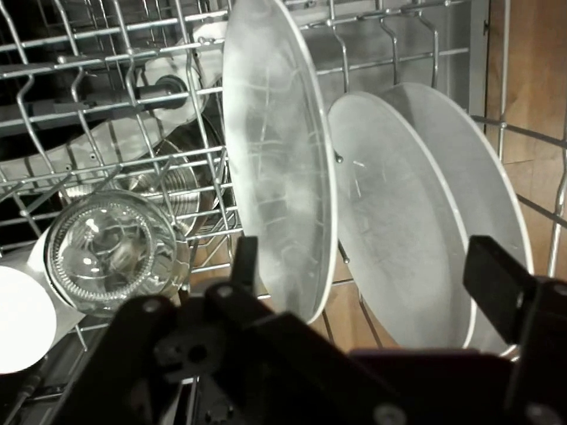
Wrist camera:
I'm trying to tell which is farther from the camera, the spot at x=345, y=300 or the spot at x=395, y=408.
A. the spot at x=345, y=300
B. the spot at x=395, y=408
A
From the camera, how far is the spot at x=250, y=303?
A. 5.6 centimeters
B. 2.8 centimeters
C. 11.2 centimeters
C
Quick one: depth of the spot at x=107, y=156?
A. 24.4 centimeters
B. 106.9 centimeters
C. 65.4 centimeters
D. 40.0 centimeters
D
